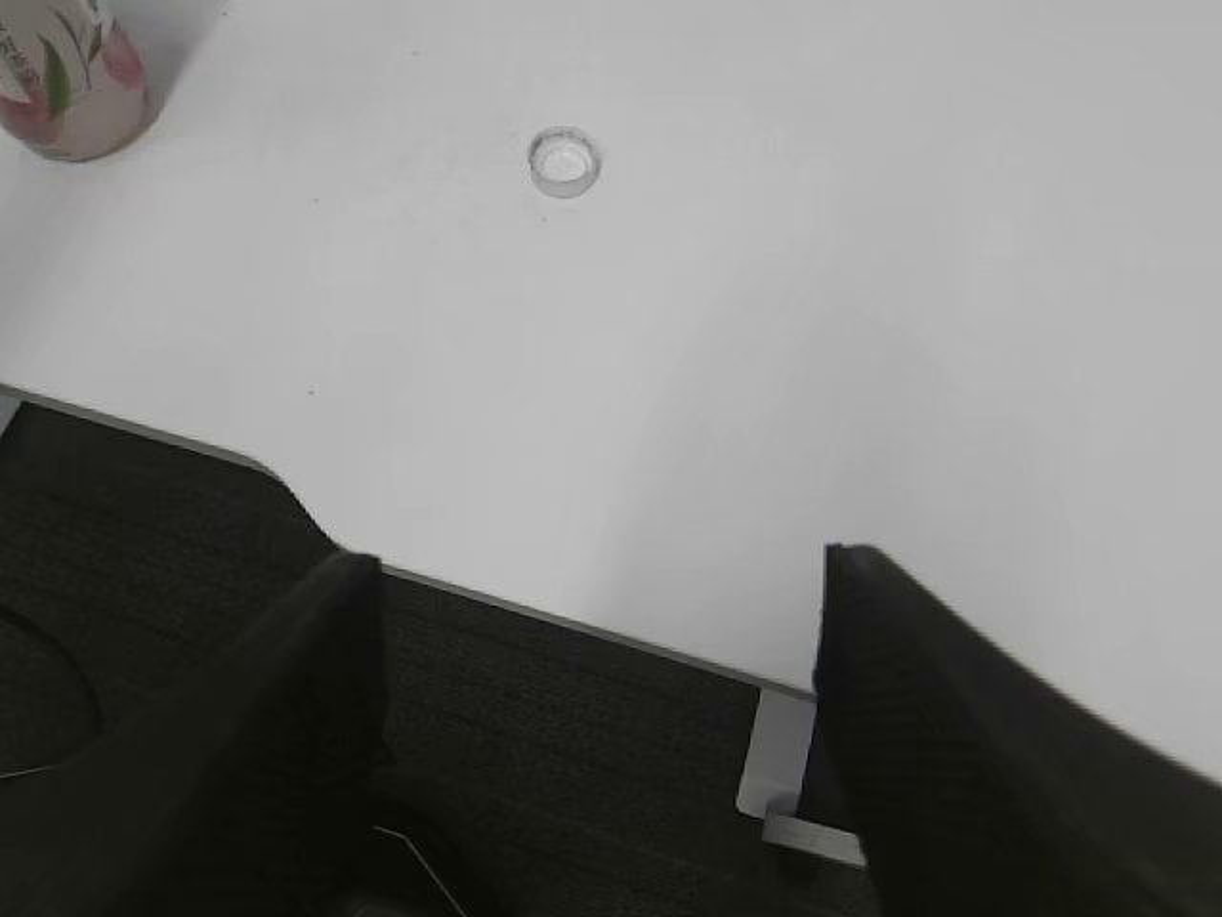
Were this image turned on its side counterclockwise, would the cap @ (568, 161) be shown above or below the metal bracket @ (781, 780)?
below
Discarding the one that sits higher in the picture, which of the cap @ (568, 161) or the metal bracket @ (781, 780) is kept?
the metal bracket
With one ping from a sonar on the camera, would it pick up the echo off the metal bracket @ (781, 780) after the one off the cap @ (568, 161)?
yes
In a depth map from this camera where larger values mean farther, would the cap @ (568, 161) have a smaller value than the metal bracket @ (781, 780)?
yes
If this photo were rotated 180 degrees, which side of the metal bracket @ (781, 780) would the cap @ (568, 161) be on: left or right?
right
